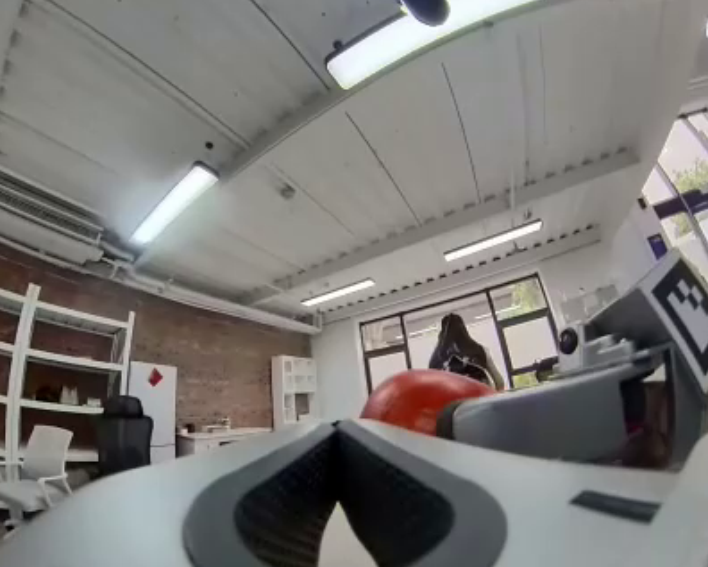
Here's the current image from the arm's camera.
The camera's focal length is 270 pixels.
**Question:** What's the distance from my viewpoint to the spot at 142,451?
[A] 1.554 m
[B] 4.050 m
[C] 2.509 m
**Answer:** A

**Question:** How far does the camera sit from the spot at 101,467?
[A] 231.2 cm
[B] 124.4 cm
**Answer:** B

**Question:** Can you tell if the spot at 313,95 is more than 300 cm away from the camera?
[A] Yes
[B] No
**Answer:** B

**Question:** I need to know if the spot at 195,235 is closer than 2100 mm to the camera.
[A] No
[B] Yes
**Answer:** A

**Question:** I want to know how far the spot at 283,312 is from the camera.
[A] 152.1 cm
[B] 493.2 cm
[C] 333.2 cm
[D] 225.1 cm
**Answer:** B

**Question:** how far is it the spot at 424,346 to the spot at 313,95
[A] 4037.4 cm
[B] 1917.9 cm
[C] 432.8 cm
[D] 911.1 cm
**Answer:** C

